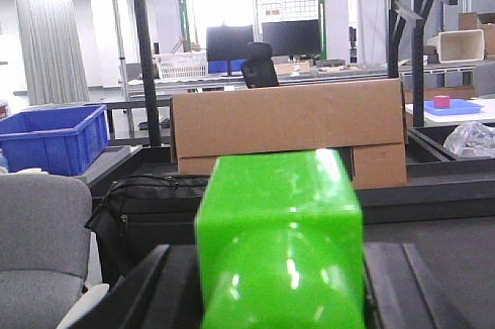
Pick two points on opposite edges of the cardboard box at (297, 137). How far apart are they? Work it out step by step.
Real size ~ 44.6 cm
Edge pixels: (174, 144), (403, 132)
Size in pixels = sqrt((403 - 174)**2 + (144 - 132)**2) = 229 px
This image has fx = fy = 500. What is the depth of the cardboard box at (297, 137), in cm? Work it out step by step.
Depth = focal length * real size / size in pixels = 500 * 44.6 / 229 = 97.4 cm
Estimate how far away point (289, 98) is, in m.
0.952
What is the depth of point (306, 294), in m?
0.078
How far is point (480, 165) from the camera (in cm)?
121.8
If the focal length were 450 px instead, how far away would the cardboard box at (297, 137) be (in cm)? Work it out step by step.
Depth = focal length * real size / size in pixels = 450 * 44.6 / 229 = 87.6 cm
